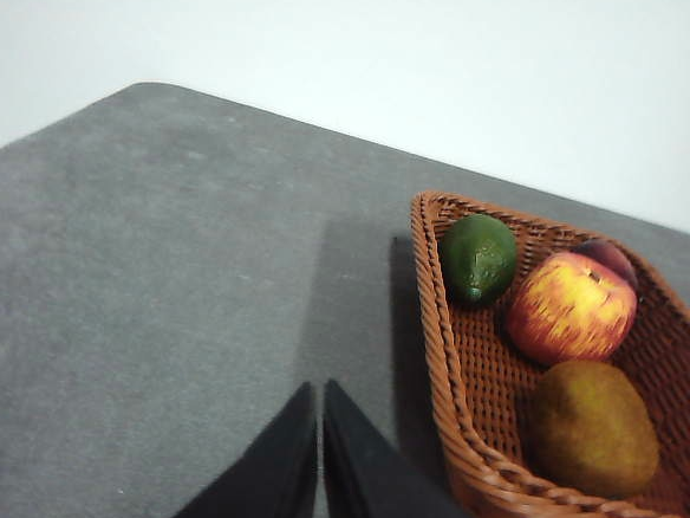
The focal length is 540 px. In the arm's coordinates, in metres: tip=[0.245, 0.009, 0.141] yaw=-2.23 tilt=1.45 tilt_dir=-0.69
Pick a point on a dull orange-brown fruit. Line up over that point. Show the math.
Dull orange-brown fruit: pixel (593, 428)
Going straight down, the gripper lands: below the image
Gap right in the image ~ 0.147 m
Gap up in the image ~ 0.094 m
Image right, in the arm's axes = (cos(yaw), sin(yaw)) = (cos(-2.23), sin(-2.23)) = (-0.612, -0.790)
Image up, in the arm's axes = (-sin(yaw), cos(yaw)) = (0.790, -0.612)
Move = gap right * image right + gap up * image up = 0.147 * (-0.612, -0.790) + 0.094 * (0.790, -0.612) = (-0.016, -0.174) m
Target = tip + move = (0.245, 0.009) + (-0.016, -0.174) = (0.229, -0.165) m
Distance to move = sqrt((-0.016)**2 + (-0.174)**2) = 0.175 m
Lined up to begin with (within 0.02 m)? 0.175 >= 0.02, so no
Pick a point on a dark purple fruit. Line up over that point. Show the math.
Dark purple fruit: pixel (610, 253)
Going straight down, the gripper lands: below the image
Gap right in the image ~ 0.222 m
Gap up in the image ~ 0.254 m
Image right, in the arm's axes = (cos(yaw), sin(yaw)) = (cos(-2.23), sin(-2.23)) = (-0.612, -0.790)
Image up, in the arm's axes = (-sin(yaw), cos(yaw)) = (0.790, -0.612)
Move = gap right * image right + gap up * image up = 0.222 * (-0.612, -0.790) + 0.254 * (0.790, -0.612) = (0.065, -0.331) m
Target = tip + move = (0.245, 0.009) + (0.065, -0.331) = (0.310, -0.322) m
Distance to move = sqrt(0.065**2 + (-0.331)**2) = 0.337 m
Lined up to begin with (within 0.02 m)? 0.337 >= 0.02, so no
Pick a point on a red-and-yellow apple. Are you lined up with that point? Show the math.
Red-and-yellow apple: pixel (572, 306)
Going straight down, the gripper lands: below the image
Gap right in the image ~ 0.165 m
Gap up in the image ~ 0.179 m
Image right, in the arm's axes = (cos(yaw), sin(yaw)) = (cos(-2.23), sin(-2.23)) = (-0.612, -0.790)
Image up, in the arm's axes = (-sin(yaw), cos(yaw)) = (0.790, -0.612)
Move = gap right * image right + gap up * image up = 0.165 * (-0.612, -0.790) + 0.179 * (0.790, -0.612) = (0.040, -0.240) m
Target = tip + move = (0.245, 0.009) + (0.040, -0.240) = (0.285, -0.231) m
Distance to move = sqrt(0.040**2 + (-0.240)**2) = 0.243 m
Lined up (within 0.02 m)? 0.243 >= 0.02, so no
